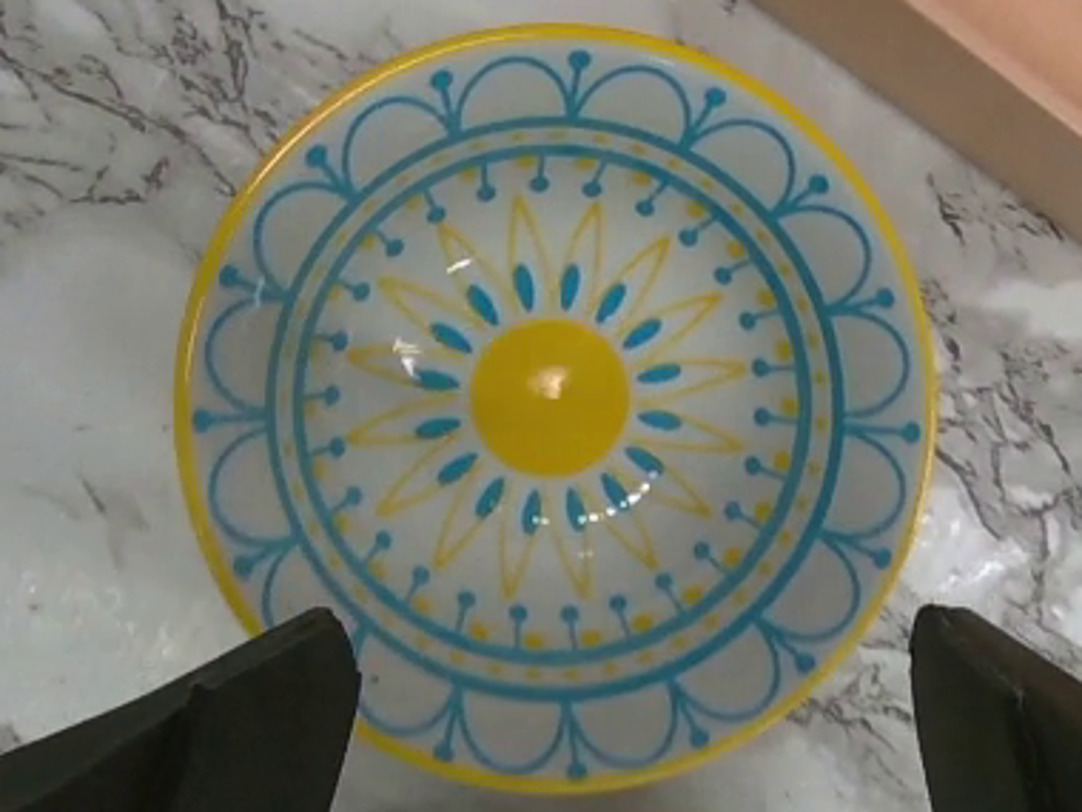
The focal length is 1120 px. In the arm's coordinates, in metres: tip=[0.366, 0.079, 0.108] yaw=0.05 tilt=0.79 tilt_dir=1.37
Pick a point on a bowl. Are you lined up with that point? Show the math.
Bowl: at (556, 377)
Going straight down, the gripper lands at: (553, 543)
Error right in the picture ≈ 0.001 m
Error up in the picture ≈ 0.033 m
Picture right, in the arm's axes = (cos(yaw), sin(yaw)) = (cos(0.05), sin(0.05)) = (0.999, 0.050)
Picture up, in the arm's axes = (-sin(yaw), cos(yaw)) = (-0.050, 0.999)
Move = error right × picture right + error up × picture up = 0.001 × (0.999, 0.050) + 0.033 × (-0.050, 0.999) = (-0.001, 0.033) m
Goal = tip + move = (0.366, 0.079) + (-0.001, 0.033) = (0.365, 0.112) m
Distance to move = √((-0.001)² + 0.033²) = 0.033 m
Lined up (within 0.02 m)? 0.033 ≥ 0.02, so no
